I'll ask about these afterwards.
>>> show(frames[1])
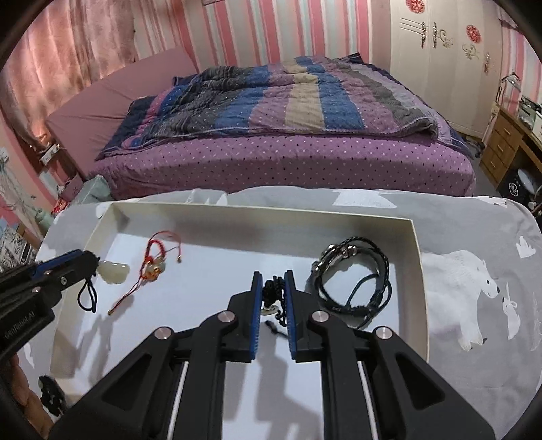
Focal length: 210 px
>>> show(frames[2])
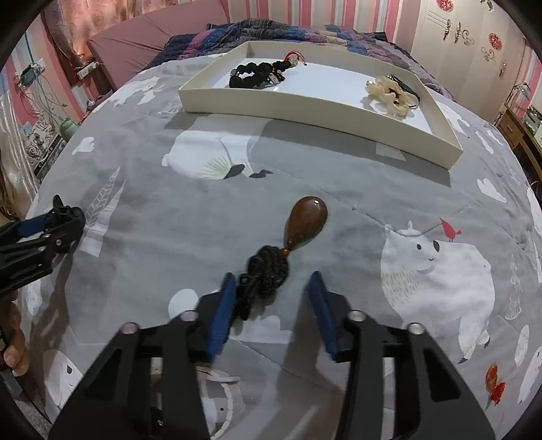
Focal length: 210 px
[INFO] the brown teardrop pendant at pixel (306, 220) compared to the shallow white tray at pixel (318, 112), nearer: the brown teardrop pendant
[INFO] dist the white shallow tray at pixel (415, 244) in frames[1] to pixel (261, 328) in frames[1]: 5.4 inches
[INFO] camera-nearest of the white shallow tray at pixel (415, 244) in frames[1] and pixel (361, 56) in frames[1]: the white shallow tray at pixel (415, 244) in frames[1]
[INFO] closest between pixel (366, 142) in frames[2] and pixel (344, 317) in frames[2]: pixel (344, 317) in frames[2]
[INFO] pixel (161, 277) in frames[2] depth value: 5.1 inches
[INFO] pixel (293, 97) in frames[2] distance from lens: 6.8 inches
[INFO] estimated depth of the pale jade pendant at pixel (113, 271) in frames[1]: 5.3 inches
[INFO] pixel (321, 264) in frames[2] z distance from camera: 5.2 inches
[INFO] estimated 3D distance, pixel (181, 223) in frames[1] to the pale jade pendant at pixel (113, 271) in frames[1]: 3.4 inches
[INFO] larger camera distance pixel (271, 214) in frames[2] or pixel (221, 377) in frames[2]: pixel (271, 214) in frames[2]
